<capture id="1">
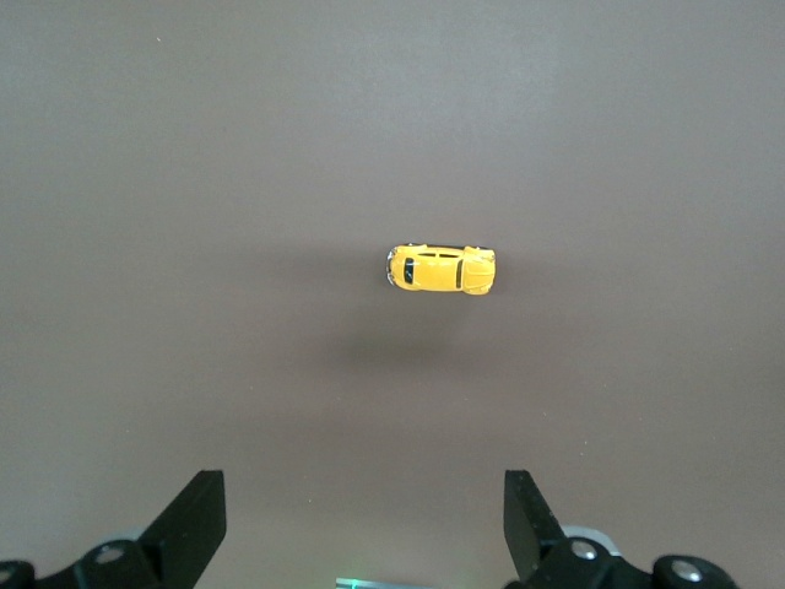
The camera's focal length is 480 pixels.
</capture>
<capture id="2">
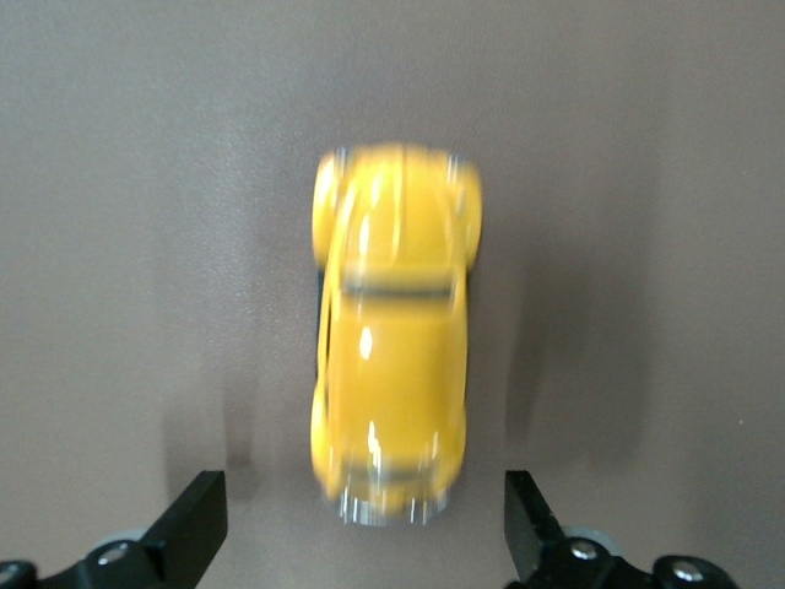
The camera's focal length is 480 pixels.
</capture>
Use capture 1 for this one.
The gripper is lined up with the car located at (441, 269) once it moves 55mm right and 65mm up.
